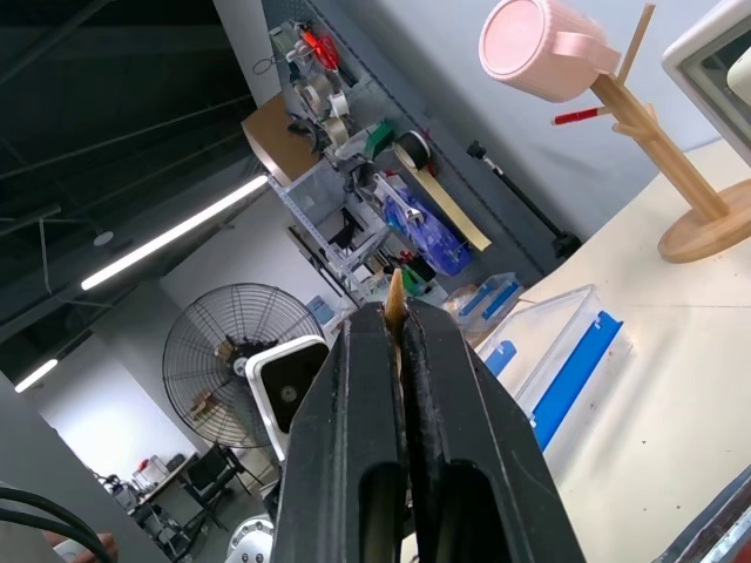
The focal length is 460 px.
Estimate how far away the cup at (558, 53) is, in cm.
44.6
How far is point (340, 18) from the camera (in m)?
1.235
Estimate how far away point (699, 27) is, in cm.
28.6
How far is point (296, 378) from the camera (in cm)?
24.4
